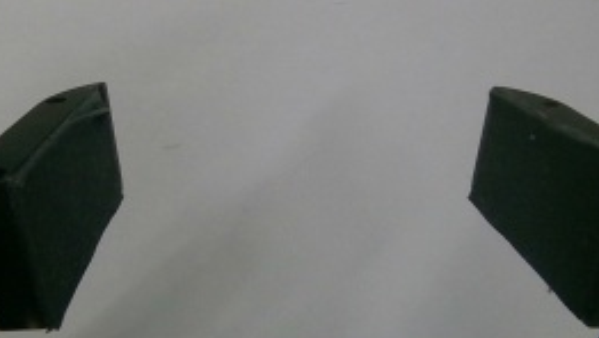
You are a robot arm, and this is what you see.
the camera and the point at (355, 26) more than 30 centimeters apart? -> No
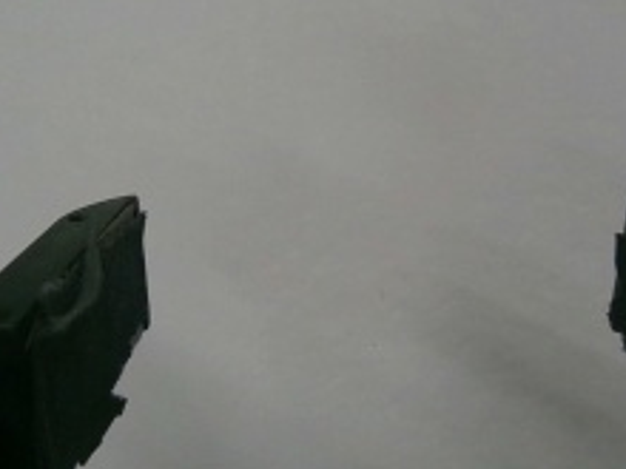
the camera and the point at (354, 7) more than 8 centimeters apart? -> Yes
